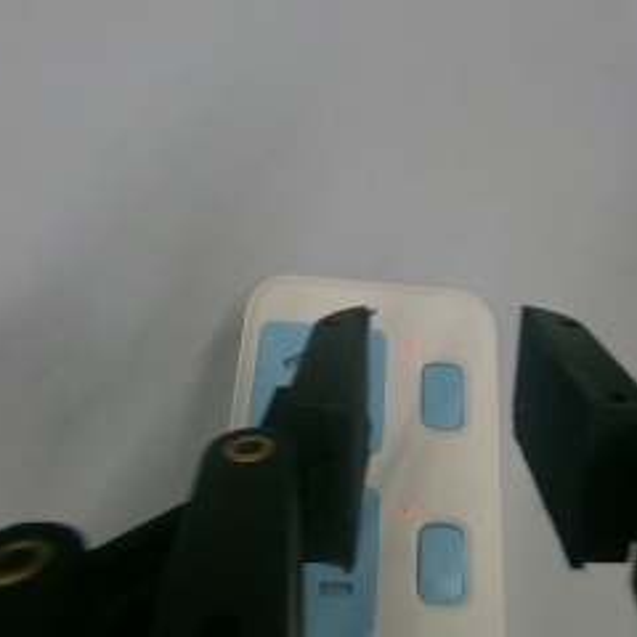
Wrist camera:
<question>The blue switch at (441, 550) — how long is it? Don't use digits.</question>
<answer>Two centimetres.</answer>
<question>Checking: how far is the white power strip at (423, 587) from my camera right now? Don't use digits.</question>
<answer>Fourteen centimetres.</answer>
